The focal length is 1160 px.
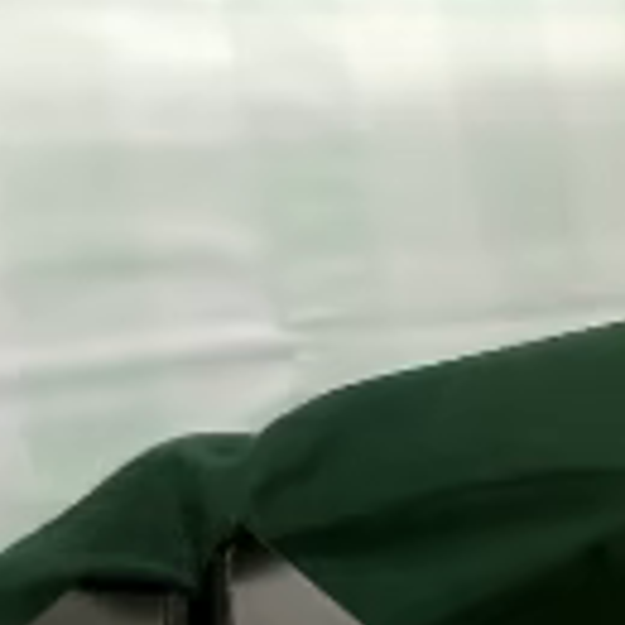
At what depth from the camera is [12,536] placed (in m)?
0.286

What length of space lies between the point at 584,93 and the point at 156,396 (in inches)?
7.19

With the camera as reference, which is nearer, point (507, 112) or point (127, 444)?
point (127, 444)

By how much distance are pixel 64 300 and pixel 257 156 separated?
74 mm

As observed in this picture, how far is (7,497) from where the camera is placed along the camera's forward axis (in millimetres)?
287

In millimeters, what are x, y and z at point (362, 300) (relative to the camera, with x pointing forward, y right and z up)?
(344, 15, 3)

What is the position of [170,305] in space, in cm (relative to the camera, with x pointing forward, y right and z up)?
(31.8, -3.9, 0.2)

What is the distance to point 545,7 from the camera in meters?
0.397

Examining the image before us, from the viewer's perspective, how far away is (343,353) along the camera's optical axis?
0.337 m

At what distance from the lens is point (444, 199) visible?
1.191 ft

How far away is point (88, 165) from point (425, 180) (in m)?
0.106

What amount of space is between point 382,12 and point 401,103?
1.18 inches

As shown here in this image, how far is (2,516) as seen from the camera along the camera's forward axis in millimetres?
286

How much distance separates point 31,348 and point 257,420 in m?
0.066

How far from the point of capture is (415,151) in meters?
0.363

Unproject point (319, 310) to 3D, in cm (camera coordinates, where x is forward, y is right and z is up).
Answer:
(33.7, 0.2, 0.1)

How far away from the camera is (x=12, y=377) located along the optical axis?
0.295m

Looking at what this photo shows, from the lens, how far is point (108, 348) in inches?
12.13

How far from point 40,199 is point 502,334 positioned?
0.479 feet
